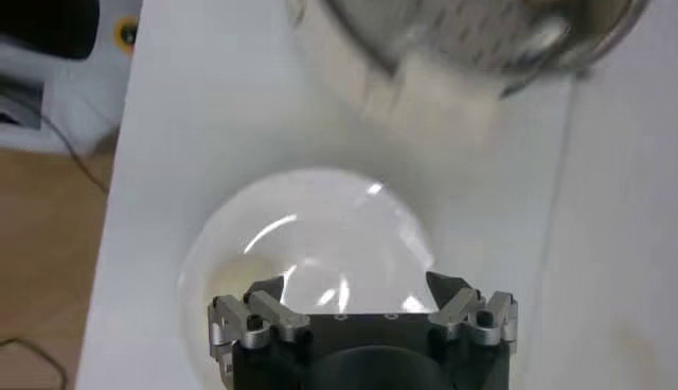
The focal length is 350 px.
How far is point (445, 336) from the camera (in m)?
0.15
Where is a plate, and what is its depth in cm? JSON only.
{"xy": [316, 227], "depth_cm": 42.5}
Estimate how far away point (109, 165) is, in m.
0.95
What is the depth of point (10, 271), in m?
0.93
